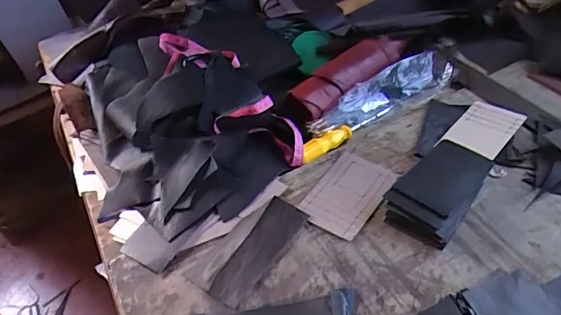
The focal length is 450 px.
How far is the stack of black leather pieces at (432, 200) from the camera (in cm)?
58.3
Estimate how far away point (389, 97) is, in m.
0.719
